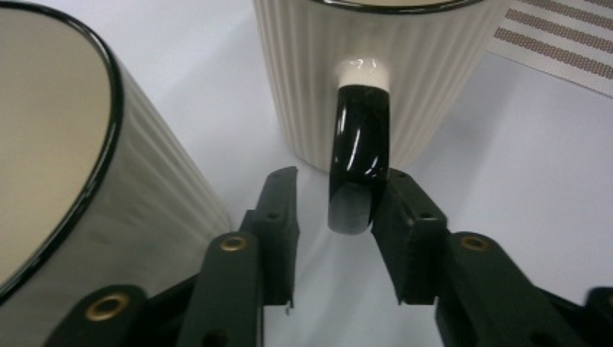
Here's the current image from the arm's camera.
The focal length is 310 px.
Question: Report the depth value at the spot at pixel (x=330, y=93). Use inches. Number only.
Answer: 3.6

Question: The spot at pixel (x=417, y=70) — depth? Use inches. Number only.
Answer: 3.8

Question: Roughly how far is the spot at pixel (x=534, y=194) from the spot at pixel (x=428, y=16) in the actual scene? Use inches. Number only.
Answer: 4.8

Question: How distant is the spot at pixel (x=330, y=93) from the spot at pixel (x=586, y=168)? Use inches. Number only.
Answer: 6.1

Question: What's the distance to the spot at pixel (x=586, y=168) from the camera position? Use inches. Number only.
Answer: 6.3

Question: What's the straight distance from the spot at pixel (x=417, y=70) over to the spot at pixel (x=96, y=178)? Use inches. Number only.
Answer: 3.5

Question: is the spot at pixel (x=534, y=194) nearer to camera compared to the spot at pixel (x=379, y=33)
Return a boolean.
Answer: false

Question: What's the camera depth reading for the spot at pixel (x=428, y=16)? Use inches. Number only.
Answer: 3.1

